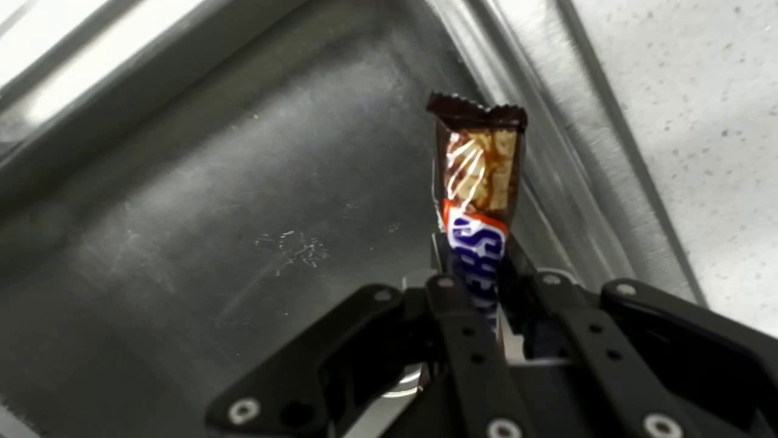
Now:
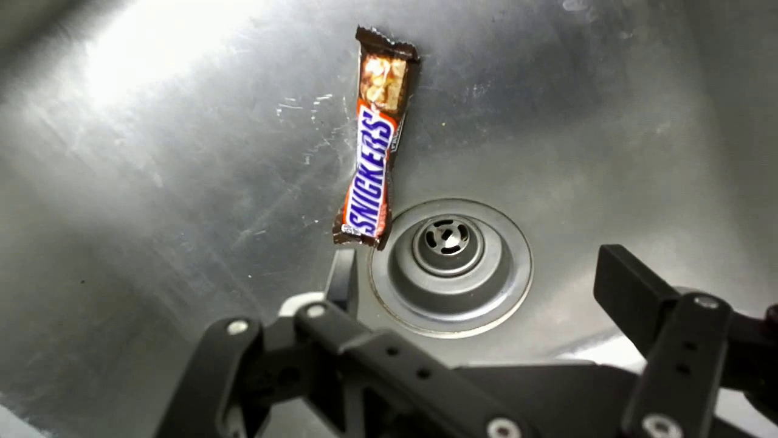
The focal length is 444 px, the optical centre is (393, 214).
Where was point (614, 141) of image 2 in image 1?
hidden
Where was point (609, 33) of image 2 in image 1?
hidden
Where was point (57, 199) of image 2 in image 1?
[98, 305]
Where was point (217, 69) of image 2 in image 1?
[214, 217]
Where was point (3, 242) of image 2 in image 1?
[66, 344]
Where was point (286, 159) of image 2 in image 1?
[263, 272]
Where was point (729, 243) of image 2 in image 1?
hidden
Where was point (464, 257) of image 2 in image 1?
hidden
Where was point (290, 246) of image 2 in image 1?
[268, 332]
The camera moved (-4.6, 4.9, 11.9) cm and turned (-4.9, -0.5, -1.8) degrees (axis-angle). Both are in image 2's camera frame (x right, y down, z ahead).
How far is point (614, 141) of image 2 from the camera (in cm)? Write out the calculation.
Match in image 1: hidden, so can't triangulate
Depth ≈ 26.5 cm
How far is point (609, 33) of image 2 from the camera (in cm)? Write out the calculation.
Match in image 1: hidden, so can't triangulate
Depth ≈ 23.8 cm
